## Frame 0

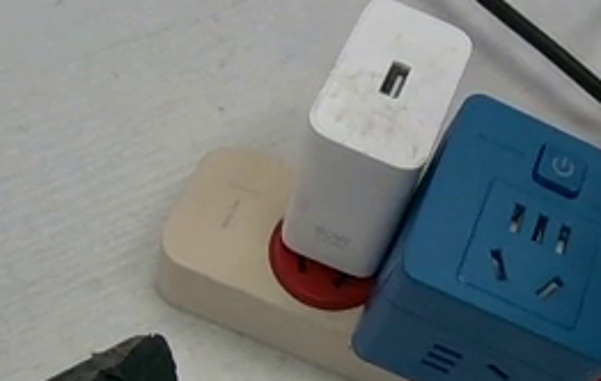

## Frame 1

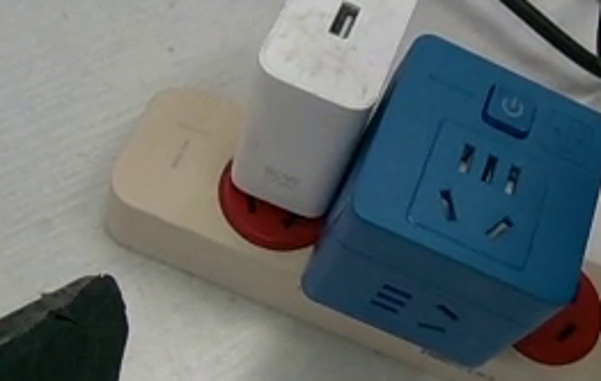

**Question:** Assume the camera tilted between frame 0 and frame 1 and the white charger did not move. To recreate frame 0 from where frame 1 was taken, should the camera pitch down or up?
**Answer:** up

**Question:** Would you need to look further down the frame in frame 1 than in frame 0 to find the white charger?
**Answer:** no

